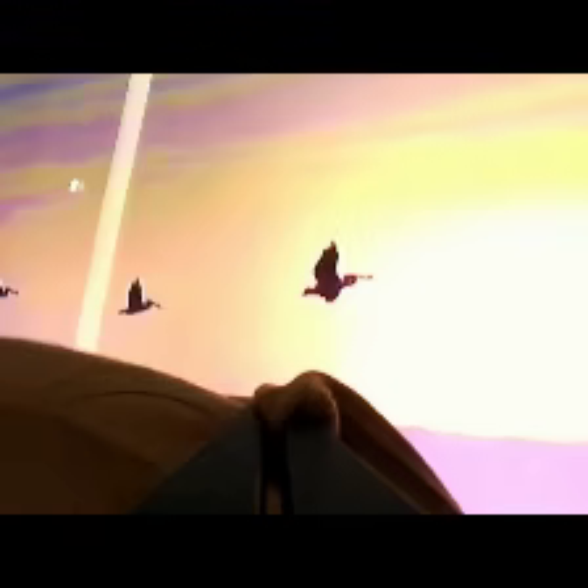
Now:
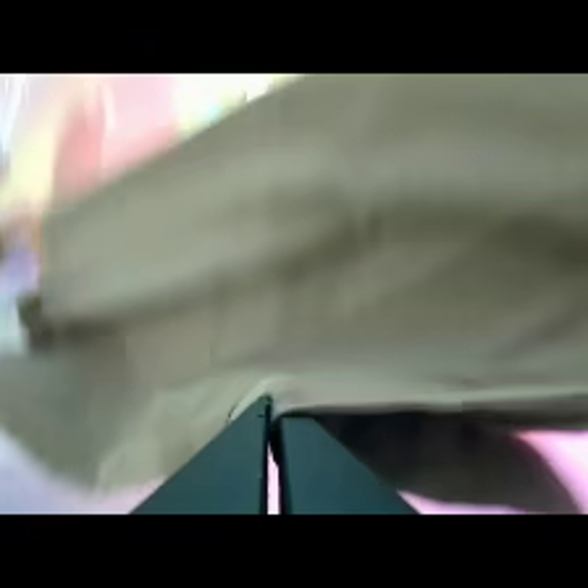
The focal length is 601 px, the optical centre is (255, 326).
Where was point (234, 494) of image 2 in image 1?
on the gripper
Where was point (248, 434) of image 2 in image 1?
on the gripper
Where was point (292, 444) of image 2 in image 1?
on the gripper
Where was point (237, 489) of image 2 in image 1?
on the gripper
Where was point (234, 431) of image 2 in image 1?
on the gripper
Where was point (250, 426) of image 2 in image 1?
on the gripper
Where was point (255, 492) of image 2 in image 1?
on the gripper
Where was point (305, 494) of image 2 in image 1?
on the gripper
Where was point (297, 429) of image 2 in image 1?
on the gripper
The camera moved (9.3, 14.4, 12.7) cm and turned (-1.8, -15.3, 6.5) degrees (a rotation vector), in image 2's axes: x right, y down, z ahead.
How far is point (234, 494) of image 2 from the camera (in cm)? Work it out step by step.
In image 1: it moves with the camera, so can't triangulate
Depth by eye ≈ 10.7 cm
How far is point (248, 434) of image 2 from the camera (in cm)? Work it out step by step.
In image 1: it moves with the camera, so can't triangulate
Depth by eye ≈ 13.5 cm
